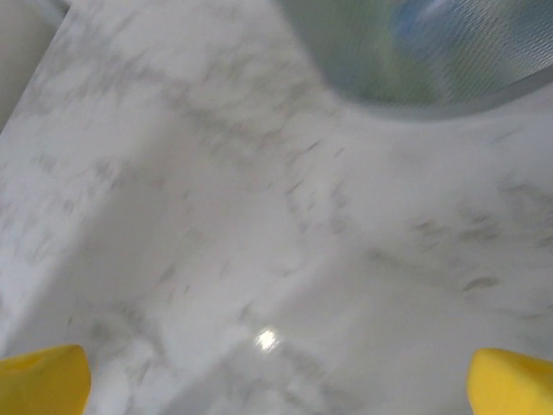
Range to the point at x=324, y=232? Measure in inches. About 10.1 inches
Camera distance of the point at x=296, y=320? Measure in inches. About 9.5 inches
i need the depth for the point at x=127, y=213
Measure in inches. About 14.4 inches
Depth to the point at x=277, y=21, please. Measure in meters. About 0.373 meters
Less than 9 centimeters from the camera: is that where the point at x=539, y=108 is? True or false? False
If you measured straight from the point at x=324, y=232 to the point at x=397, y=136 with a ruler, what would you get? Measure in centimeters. About 8.1 centimeters
